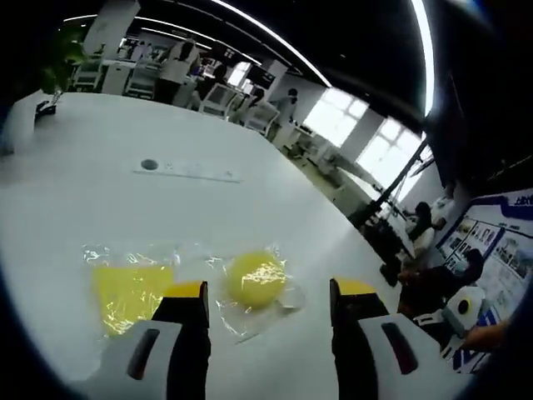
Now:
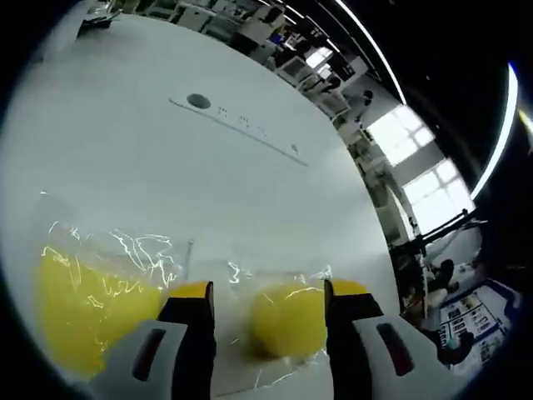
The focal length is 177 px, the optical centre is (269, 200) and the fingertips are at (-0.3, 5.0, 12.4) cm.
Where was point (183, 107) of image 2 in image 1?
[142, 172]
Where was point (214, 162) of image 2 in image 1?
[177, 203]
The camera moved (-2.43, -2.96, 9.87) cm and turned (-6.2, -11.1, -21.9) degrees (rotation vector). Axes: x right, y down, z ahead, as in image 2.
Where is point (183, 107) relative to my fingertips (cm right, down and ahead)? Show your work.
Match in image 1: (142, 172)
Lens distortion: too large to triangulate
Estimated depth ≈ 20.6 cm
Right of the camera ≈ -12.3 cm
Down from the camera ≈ -13.2 cm
Offset = (right, down, depth) - fingertips = (-12.3, -13.2, 20.6) - (-0.3, 5.0, 12.4) = (-12.0, -18.2, 8.2) cm
If I closed now, would that point be between the fingertips? no
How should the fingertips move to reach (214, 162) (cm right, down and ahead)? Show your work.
Match in image 1: (177, 203)
Lens distortion: too large to triangulate
Estimated depth ≈ 20.0 cm
Right of the camera ≈ -6.6 cm
Down from the camera ≈ -4.6 cm
Offset = (right, down, depth) - fingertips = (-6.6, -4.6, 20.0) - (-0.3, 5.0, 12.4) = (-6.3, -9.6, 7.6) cm
If I closed now, would that point be between the fingertips? no
